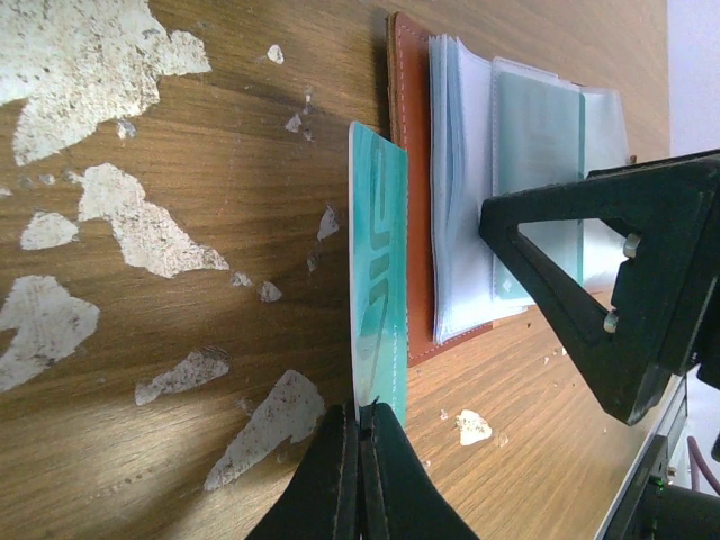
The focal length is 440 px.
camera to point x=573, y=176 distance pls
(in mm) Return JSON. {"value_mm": 183}
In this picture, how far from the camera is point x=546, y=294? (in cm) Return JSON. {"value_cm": 13}
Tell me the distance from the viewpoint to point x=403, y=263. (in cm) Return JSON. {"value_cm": 13}
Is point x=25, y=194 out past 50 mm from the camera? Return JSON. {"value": true}
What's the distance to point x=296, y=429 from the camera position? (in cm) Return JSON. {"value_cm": 11}
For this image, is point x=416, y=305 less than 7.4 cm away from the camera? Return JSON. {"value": false}
